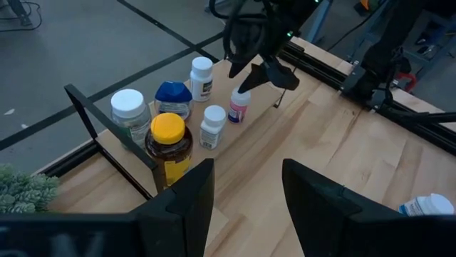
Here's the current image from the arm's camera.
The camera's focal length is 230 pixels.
Operator: To make the small white bottle at (201, 63) as far from the camera as the yellow-capped bottle at (168, 138), which way would the small white bottle at (201, 63) need to move, toward the camera or away from the camera?
Robot: toward the camera
Operator: If the image is read out row by row starting from the top, is the blue-capped bottle at (173, 95) reached after the yellow-capped bottle at (168, 138)?
Robot: no
Operator: Moving straight at a fixed speed, which of the yellow-capped bottle at (168, 138) or the small white bottle at (201, 63) would take the camera fewer seconds to touch?
Robot: the yellow-capped bottle
